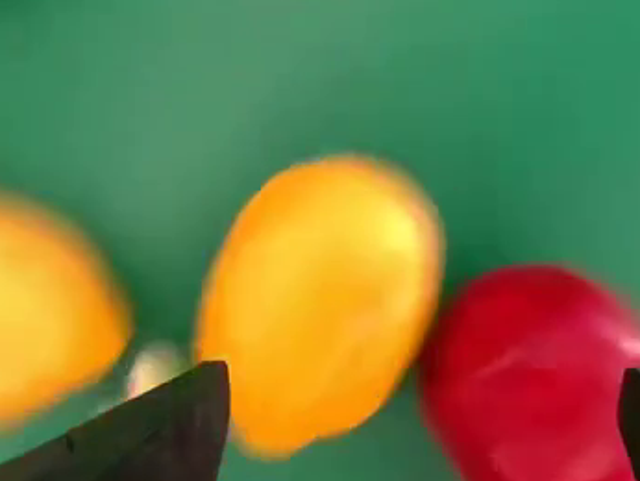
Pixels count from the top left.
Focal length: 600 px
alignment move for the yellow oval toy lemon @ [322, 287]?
left 1.8 cm; up 0.9 cm

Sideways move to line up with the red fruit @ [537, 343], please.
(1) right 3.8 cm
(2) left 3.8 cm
(1) right 3.8 cm

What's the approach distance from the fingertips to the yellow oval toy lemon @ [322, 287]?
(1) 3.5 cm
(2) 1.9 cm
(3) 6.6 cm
(1) 3.5 cm

